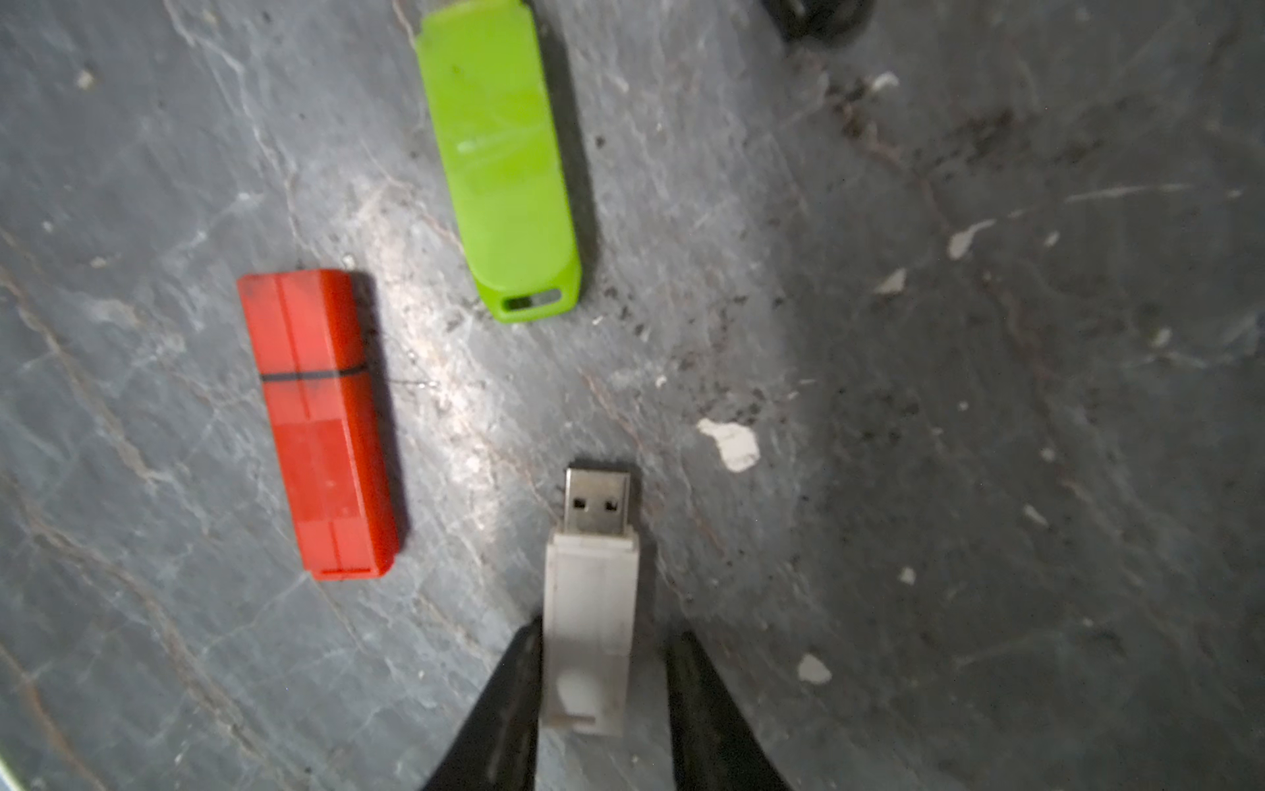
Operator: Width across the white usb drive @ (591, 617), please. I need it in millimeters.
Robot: 18
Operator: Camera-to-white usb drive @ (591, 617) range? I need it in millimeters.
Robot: 87
